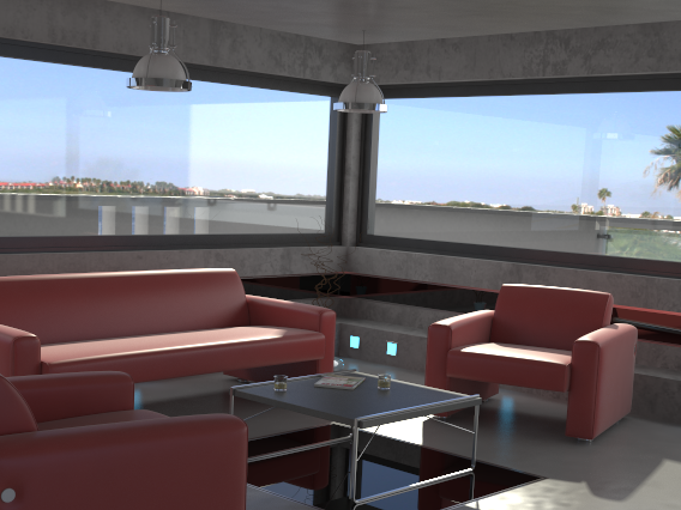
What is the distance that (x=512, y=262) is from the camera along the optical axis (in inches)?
349

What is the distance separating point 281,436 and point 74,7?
3.50 m

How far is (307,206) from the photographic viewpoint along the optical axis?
984 centimetres

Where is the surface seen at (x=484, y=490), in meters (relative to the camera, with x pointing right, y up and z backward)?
(0.76, -1.24, -5.55)

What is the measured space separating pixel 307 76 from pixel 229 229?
154 cm

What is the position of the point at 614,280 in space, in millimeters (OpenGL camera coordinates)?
(2091, -201, -8188)

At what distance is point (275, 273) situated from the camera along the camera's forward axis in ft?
30.8

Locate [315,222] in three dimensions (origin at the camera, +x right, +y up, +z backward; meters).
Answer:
(-0.23, 0.30, -9.95)

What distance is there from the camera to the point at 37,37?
24.7 feet

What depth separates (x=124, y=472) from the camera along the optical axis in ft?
12.1

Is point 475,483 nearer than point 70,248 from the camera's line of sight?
Yes

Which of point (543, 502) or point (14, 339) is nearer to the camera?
point (543, 502)

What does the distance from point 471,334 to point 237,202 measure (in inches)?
109

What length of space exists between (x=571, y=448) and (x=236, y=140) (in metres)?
4.11

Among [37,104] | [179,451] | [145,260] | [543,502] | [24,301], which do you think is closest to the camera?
[179,451]

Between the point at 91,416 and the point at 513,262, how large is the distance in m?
4.98

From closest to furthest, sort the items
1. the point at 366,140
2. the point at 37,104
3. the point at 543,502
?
the point at 543,502, the point at 37,104, the point at 366,140

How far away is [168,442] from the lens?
381 centimetres

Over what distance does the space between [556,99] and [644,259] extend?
4.93ft

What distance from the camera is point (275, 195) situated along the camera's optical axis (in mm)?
9538

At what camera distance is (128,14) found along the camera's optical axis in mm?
8082

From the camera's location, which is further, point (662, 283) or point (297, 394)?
point (662, 283)

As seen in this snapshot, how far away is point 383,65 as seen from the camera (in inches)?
383
